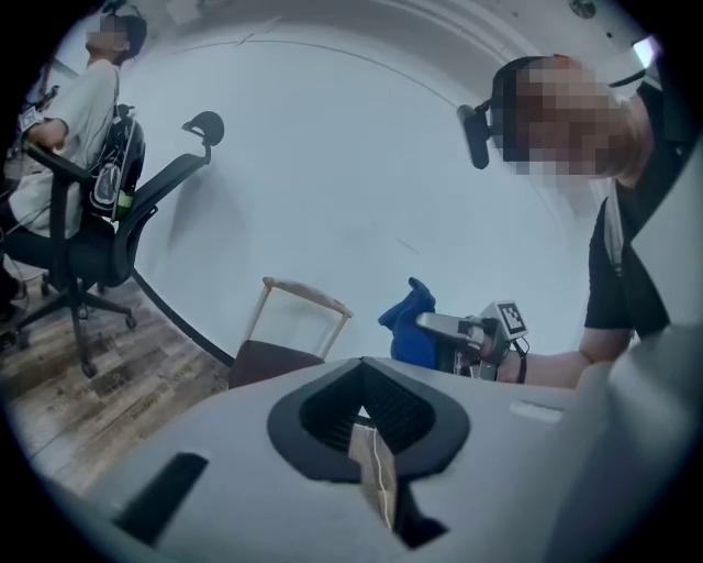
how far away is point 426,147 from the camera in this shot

0.741 m.

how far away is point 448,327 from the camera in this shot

0.208 m.

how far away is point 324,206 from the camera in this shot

0.736 m.

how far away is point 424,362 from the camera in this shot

0.198 m.

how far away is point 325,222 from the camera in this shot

0.745 m.

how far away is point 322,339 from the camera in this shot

0.797 m.

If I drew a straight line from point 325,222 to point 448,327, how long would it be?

0.685 m.

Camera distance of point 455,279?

0.828 m.

